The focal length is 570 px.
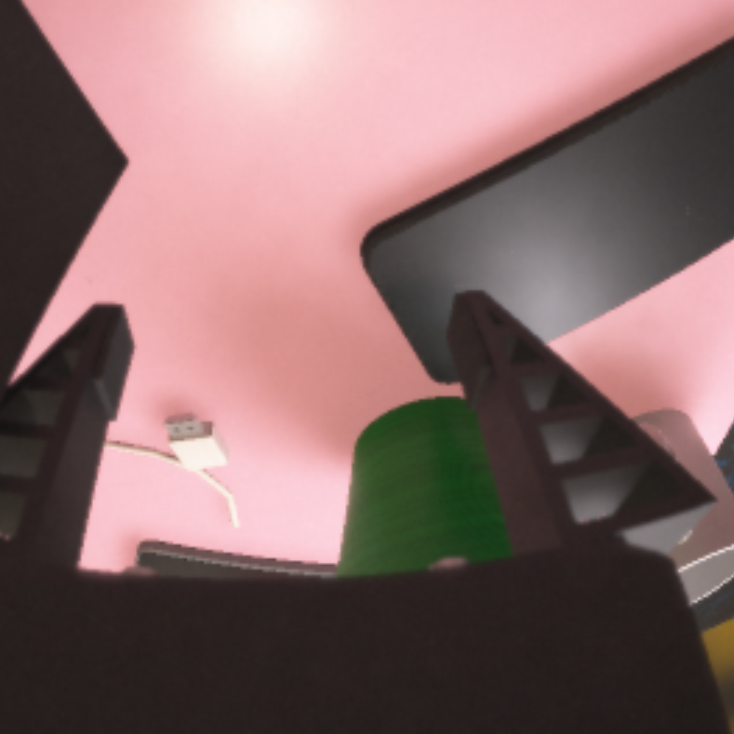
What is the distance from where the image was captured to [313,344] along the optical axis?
197 mm

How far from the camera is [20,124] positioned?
0.096 m

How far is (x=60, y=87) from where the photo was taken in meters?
0.113

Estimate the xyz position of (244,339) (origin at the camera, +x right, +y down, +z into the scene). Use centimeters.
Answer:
(-4.2, -0.9, 19.2)

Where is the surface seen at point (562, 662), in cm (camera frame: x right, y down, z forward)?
(1.9, 2.9, 4.9)

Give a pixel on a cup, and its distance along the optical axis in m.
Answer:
(420, 492), 0.187 m

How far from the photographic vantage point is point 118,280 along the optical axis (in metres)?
0.169

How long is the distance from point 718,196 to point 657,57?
5.6 centimetres

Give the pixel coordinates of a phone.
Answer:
(590, 207)

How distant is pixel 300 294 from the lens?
181 millimetres

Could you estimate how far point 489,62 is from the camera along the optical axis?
0.134m

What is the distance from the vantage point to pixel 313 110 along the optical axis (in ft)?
0.451

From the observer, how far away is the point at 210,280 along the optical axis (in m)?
0.173
